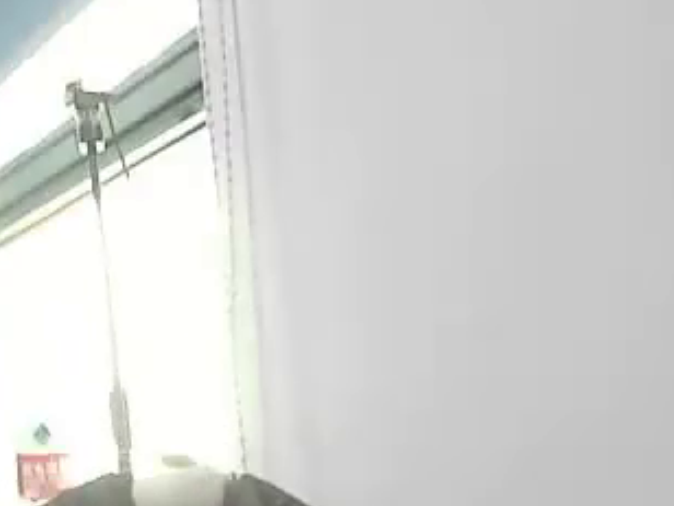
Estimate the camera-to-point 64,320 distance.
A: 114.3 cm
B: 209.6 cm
A
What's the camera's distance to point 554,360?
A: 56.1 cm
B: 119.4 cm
A
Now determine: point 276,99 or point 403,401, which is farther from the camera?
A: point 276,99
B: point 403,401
A
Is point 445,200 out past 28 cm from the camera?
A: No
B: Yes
B
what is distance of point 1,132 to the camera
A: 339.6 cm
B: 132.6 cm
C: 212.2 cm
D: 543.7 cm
B
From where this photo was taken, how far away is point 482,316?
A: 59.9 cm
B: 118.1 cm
A
